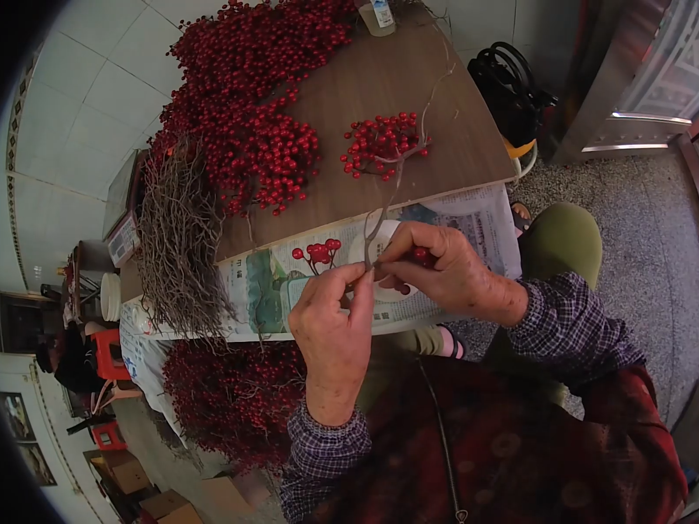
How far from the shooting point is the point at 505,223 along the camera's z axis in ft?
1.037

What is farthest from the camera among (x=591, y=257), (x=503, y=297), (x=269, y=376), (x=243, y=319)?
(x=269, y=376)

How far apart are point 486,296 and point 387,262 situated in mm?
99

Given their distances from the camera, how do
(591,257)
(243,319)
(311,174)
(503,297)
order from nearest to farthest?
(503,297), (591,257), (311,174), (243,319)

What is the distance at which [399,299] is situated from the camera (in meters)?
0.364

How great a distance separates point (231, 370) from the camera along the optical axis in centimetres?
74.8

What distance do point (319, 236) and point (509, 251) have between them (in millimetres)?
283

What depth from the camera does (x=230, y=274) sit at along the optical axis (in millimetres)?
496

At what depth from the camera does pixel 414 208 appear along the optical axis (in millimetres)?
371

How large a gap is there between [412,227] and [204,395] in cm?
89.0

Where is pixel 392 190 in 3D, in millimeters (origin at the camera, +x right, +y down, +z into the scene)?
(58, -99, 362)

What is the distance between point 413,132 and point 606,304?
0.848 m

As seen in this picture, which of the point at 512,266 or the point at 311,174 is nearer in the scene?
the point at 512,266

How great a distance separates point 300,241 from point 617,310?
985mm

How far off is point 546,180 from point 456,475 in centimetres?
90.5

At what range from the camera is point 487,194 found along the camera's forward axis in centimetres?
33.2

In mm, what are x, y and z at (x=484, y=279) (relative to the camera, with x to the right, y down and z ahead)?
(121, 16, 222)

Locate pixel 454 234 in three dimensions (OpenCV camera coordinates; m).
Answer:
(0.091, -0.024, 0.221)

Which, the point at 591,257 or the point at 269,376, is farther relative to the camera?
the point at 269,376

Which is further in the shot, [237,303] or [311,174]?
[237,303]

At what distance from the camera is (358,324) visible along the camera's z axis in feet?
0.754

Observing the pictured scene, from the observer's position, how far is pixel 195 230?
0.484 metres

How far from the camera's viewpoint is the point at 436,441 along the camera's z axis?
24.8 centimetres
